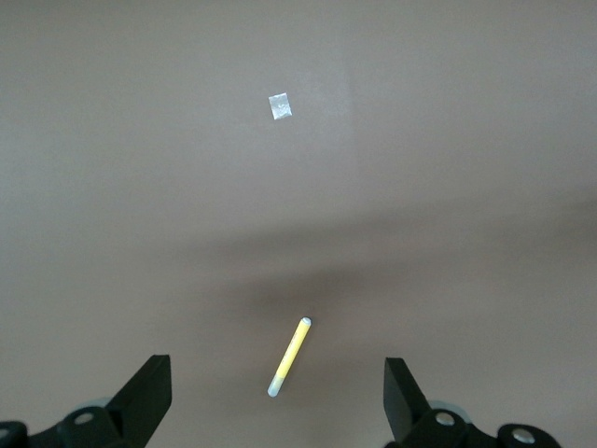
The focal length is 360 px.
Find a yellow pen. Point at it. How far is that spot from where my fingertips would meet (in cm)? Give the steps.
Where the fingertips would meet: pixel (278, 364), depth ≈ 16.4 cm
Yellow pen: pixel (289, 357), depth ≈ 52.5 cm
Ahead = object depth − fingertip depth = 52.5 − 16.4 = 36.1 cm
Right of the fingertips ≈ -0.7 cm
Down from the fingertips ≈ 12.5 cm
Straight-line distance = √(ahead² + right² + down²) = √(36.1² + (-0.7)² + 12.5²) = 38.2 cm
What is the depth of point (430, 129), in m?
0.474
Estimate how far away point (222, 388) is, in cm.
54.5
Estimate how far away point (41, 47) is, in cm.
45.4
